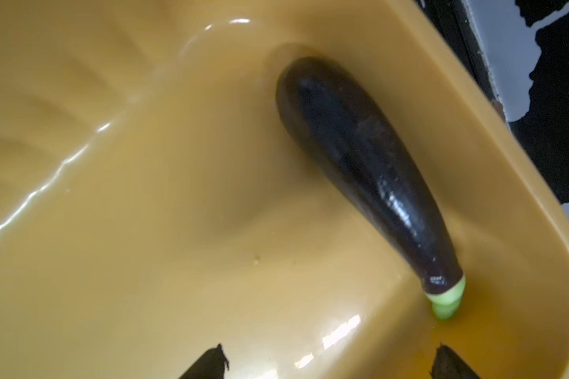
- For alignment with the eggplant at pixel (333, 119), what lateral step should the arm take (centimetres)? Format: JSON Count right as positive.
- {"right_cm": 0.4}
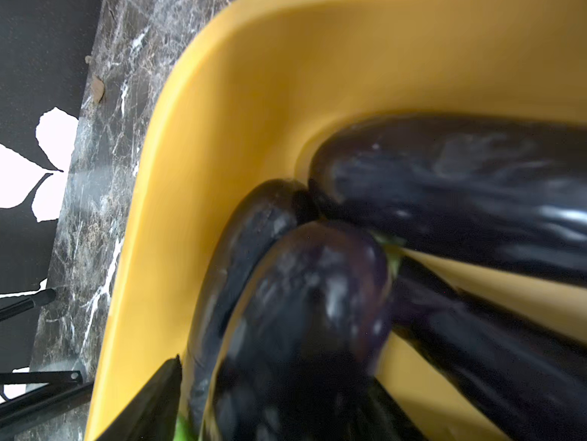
- For alignment with the eggplant at pixel (495, 192), what lateral step should the arm take (centimetres)? Format: JSON Positive means right.
- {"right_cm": 5.7}
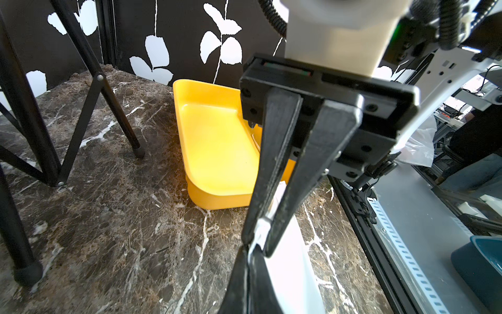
- For alignment with the yellow tray at pixel (220, 149), what lateral step should the arm take (centimetres)? Format: JSON Use signs: + is right.
- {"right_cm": -6.4}
